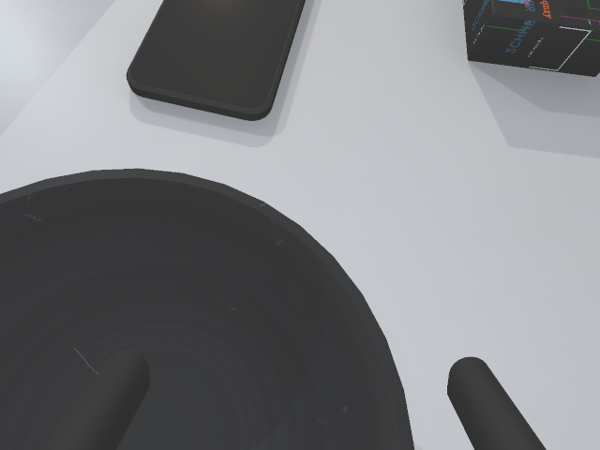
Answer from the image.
### From the fingertips, how far forward (along the gripper axis) is the bowl located at (196, 314)? Use centimeters.
That'd be 5.4cm.

### From the fingertips, how far forward (along the gripper axis) is pixel (320, 383)? Use centimeters.
That'd be 3.0cm.

### From the fingertips, how far forward (along the gripper axis) is the phone located at (217, 54)? Use centimeters.
That'd be 13.3cm.

